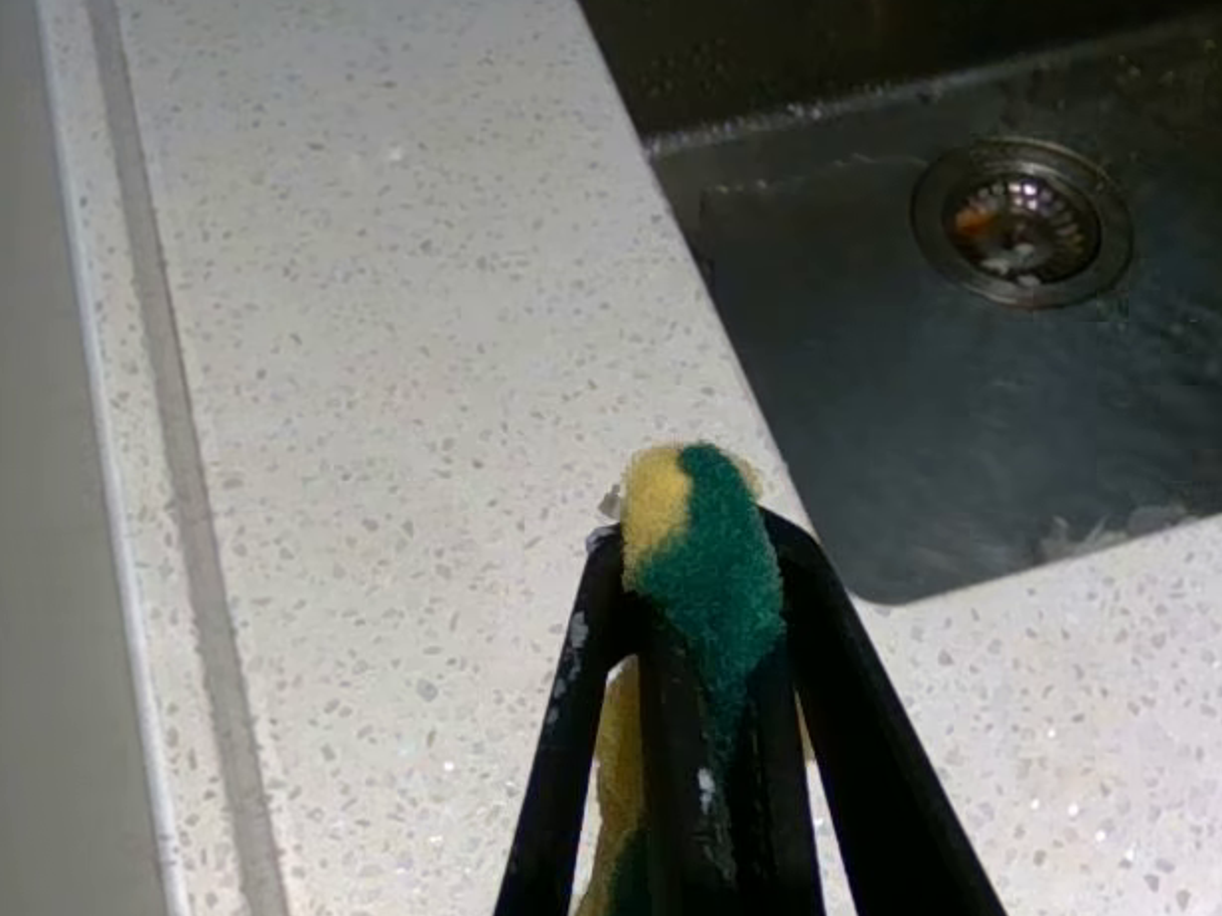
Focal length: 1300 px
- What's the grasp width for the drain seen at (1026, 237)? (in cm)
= 11.7
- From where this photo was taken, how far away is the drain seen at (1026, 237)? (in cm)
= 69.6
